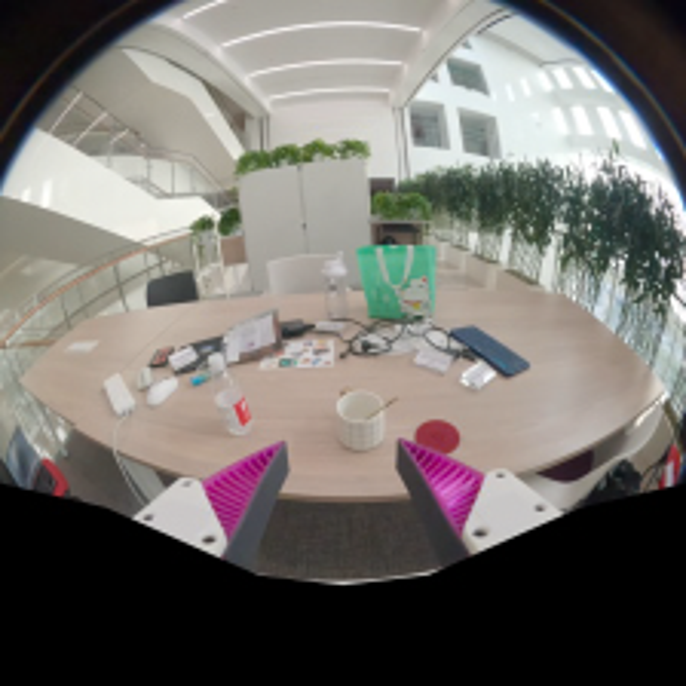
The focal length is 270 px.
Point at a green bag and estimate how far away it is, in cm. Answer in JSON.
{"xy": [399, 283], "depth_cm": 87.5}
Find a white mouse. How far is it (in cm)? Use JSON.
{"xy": [163, 390], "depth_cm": 59.0}
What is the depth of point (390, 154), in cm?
594.3
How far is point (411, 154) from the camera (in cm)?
576.2
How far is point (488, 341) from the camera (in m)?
0.751
